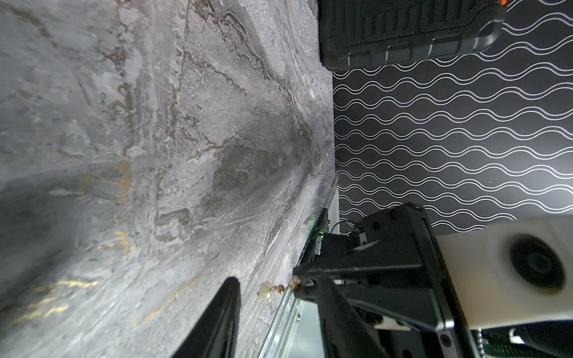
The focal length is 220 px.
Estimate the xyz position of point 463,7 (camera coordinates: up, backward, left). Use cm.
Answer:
(24.8, -32.8, -27.4)

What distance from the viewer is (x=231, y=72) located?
17.5cm

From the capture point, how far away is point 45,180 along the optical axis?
0.079 metres

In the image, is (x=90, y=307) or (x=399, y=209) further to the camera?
(x=399, y=209)

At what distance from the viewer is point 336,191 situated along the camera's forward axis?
2.299ft

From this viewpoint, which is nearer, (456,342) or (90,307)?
(90,307)

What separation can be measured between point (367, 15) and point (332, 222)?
1.591ft

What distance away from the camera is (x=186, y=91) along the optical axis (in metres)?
0.136

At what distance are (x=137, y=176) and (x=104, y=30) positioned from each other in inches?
2.54

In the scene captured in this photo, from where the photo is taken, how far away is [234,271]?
0.202 meters

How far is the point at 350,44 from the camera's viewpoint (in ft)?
1.320

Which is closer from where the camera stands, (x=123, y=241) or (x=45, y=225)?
(x=45, y=225)

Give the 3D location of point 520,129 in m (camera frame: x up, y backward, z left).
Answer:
(0.105, -0.498, -0.528)

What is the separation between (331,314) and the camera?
8.3 cm

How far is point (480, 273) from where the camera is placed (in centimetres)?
13.7

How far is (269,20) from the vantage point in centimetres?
23.0

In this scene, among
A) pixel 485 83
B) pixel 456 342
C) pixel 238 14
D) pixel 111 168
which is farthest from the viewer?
pixel 485 83

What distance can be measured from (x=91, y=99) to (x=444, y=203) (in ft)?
2.476

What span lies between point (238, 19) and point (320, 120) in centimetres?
30.7

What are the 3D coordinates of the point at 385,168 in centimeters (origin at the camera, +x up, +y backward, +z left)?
(3.3, -65.1, -29.3)

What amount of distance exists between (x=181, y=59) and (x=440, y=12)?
16.41 inches

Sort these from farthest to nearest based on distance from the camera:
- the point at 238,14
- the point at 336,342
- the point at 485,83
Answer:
the point at 485,83 > the point at 238,14 > the point at 336,342

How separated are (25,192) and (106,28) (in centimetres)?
7.2
